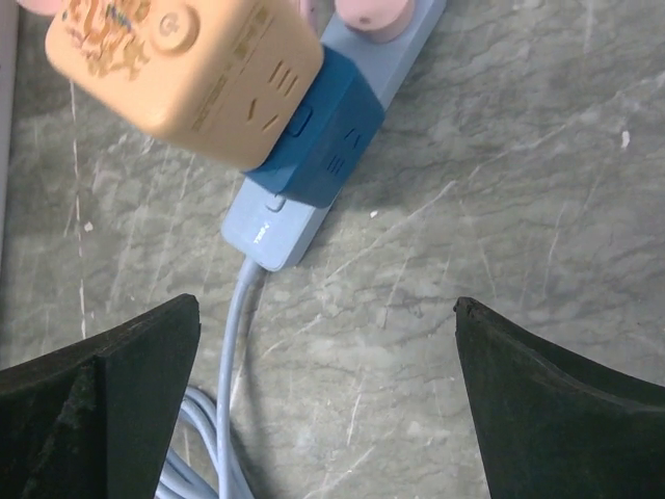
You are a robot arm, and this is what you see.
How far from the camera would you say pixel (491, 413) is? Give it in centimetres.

11.0 centimetres.

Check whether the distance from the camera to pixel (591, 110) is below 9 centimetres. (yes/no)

No.

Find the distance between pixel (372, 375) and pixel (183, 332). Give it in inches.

5.7 inches.

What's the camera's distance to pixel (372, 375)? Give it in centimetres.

25.6 centimetres.

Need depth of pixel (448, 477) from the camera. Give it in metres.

0.244 metres.

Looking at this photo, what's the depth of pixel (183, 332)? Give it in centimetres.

13.5 centimetres.

